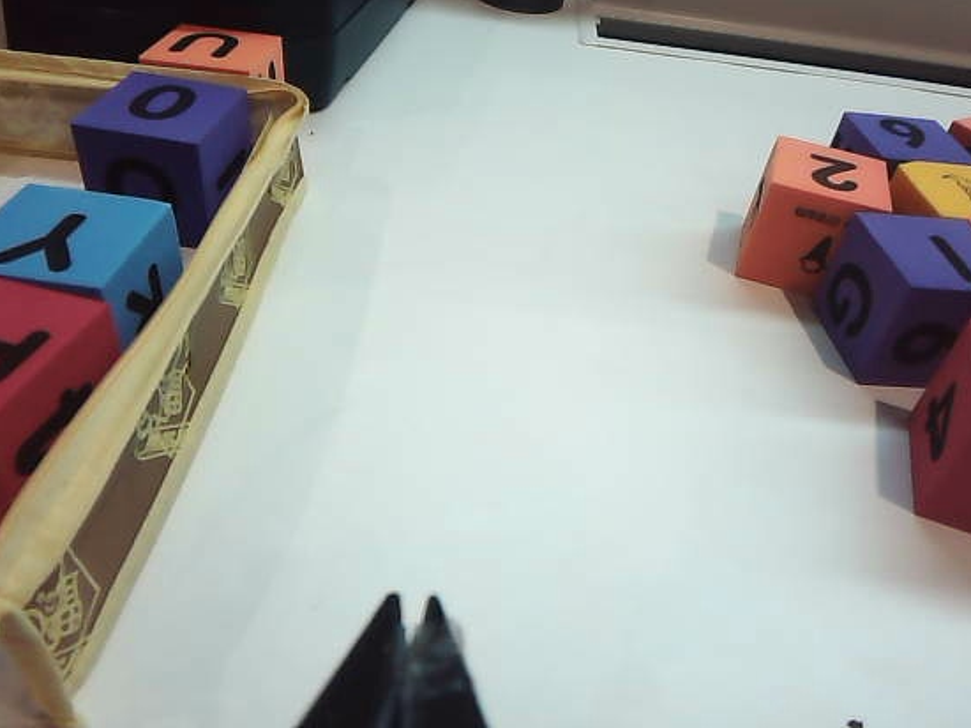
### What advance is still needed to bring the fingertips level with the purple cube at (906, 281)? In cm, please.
20.3

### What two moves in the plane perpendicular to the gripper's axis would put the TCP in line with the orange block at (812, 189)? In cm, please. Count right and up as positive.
14.5, -4.4

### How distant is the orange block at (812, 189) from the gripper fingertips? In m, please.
0.302

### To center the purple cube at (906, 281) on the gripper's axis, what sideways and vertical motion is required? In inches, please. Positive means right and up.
6.4, -2.3

